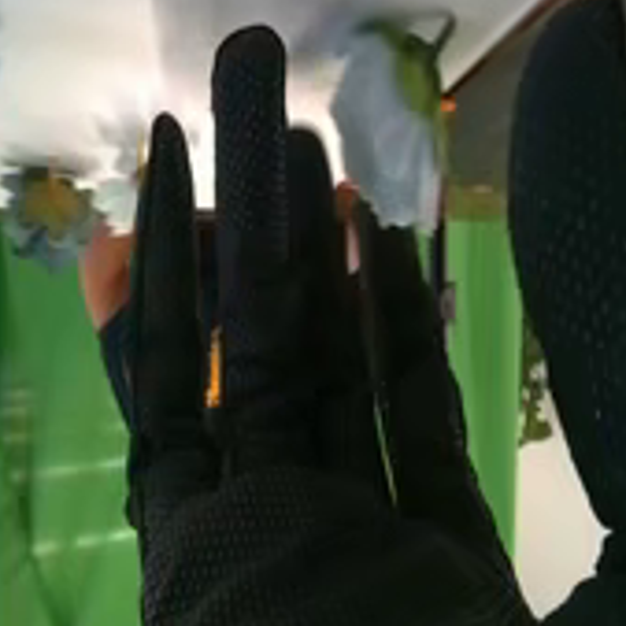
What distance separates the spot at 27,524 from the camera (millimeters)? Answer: 1156mm
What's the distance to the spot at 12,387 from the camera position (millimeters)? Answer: 1132mm
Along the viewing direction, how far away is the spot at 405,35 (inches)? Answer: 4.7in
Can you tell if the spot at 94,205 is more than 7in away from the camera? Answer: Yes
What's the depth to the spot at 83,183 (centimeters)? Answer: 24.2cm
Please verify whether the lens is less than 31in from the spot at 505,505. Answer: No
